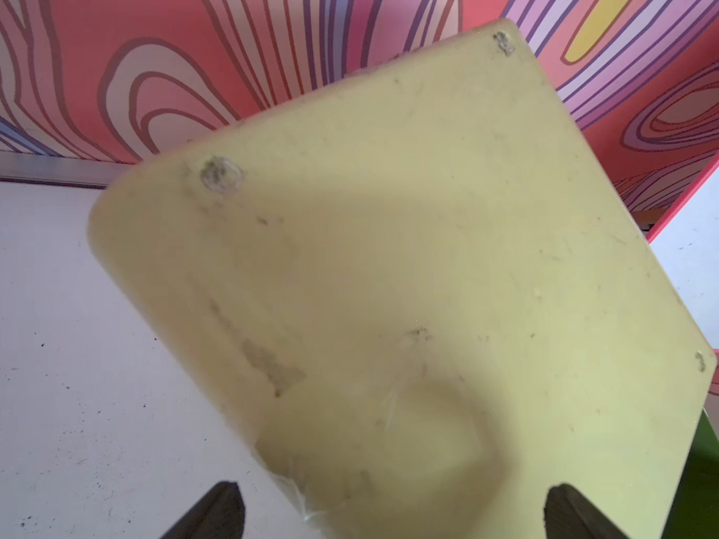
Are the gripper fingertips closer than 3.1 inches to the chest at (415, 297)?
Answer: Yes
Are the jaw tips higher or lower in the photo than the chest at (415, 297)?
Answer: Lower
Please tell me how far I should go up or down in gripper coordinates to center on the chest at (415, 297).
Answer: Up: 1.7 inches
